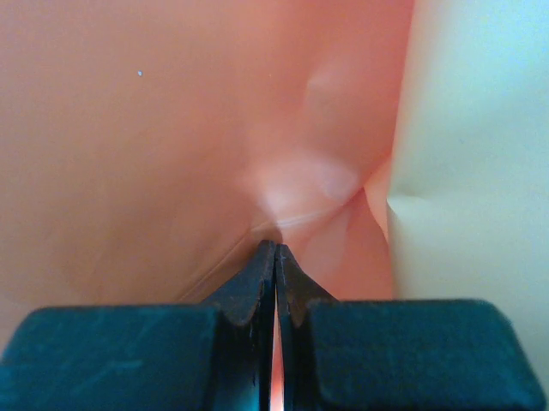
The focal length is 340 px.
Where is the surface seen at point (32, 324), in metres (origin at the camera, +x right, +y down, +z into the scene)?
(-0.024, 0.012, 0.033)

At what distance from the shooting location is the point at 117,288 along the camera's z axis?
108 mm

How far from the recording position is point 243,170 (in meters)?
0.124

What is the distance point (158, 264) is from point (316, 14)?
10.2cm

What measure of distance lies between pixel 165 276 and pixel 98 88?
6.5 centimetres

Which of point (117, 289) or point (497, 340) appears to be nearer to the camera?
point (497, 340)

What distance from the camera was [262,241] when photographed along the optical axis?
5.57 inches

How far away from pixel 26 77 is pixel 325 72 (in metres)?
0.099

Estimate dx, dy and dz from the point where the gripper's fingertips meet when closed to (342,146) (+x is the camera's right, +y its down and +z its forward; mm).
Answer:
(32, -46, 6)

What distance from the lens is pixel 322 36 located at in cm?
12.3

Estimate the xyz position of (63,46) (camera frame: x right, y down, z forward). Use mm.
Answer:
(-48, -37, 77)

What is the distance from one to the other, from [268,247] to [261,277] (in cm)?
3.3

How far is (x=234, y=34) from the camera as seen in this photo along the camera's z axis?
0.100 m

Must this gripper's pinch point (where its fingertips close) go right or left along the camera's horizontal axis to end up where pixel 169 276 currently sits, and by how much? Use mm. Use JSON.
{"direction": "left", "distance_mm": 37}

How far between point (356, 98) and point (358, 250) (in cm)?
8.2

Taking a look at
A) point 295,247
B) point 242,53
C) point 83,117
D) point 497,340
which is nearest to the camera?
point 497,340

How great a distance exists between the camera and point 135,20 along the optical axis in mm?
83

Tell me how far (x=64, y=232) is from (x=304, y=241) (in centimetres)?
10.3

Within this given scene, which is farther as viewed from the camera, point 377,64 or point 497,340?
point 377,64

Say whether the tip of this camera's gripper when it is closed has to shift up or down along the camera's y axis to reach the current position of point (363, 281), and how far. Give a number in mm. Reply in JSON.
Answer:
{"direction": "down", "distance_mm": 24}

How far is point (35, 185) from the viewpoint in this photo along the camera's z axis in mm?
83

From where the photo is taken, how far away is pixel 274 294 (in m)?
0.086

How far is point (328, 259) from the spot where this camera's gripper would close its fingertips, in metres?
0.040

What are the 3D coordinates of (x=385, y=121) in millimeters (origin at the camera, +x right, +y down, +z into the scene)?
(56, -41, 163)

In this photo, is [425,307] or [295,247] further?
[295,247]

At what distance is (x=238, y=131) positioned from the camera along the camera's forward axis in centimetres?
11.6

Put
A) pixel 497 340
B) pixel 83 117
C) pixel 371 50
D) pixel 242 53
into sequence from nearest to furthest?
pixel 497 340 → pixel 83 117 → pixel 242 53 → pixel 371 50
